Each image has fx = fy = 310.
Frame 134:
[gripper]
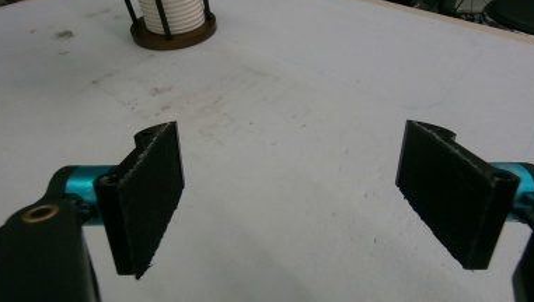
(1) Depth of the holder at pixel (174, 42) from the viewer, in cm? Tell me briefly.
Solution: 35.1 centimetres from the camera.
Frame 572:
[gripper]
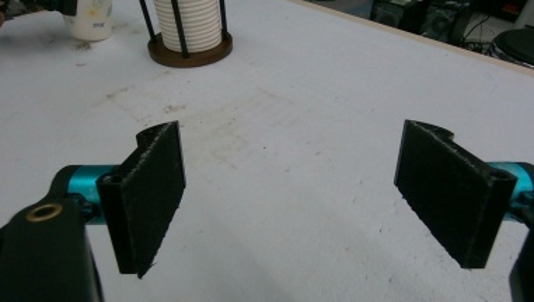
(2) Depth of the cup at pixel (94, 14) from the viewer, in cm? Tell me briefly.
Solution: Roughly 39.1 centimetres.
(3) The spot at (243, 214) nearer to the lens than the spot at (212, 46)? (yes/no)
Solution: Yes.
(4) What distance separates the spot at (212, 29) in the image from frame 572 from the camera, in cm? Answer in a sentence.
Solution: It's roughly 36.3 centimetres from the lens.
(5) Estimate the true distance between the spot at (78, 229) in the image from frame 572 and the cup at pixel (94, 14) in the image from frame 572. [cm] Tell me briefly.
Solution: Estimated: 42.3 centimetres.
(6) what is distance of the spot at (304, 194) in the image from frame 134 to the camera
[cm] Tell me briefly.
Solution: 20.4 centimetres, roughly.
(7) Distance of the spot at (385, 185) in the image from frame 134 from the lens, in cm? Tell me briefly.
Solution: 20.8 centimetres, roughly.
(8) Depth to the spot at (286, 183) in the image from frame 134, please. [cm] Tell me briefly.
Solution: Looks like 21.2 centimetres.
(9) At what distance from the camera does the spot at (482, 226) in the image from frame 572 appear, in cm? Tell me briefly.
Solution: Somewhere near 7.4 centimetres.
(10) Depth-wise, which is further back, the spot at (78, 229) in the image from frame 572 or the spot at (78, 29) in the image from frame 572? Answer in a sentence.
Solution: The spot at (78, 29) in the image from frame 572 is the more distant one.
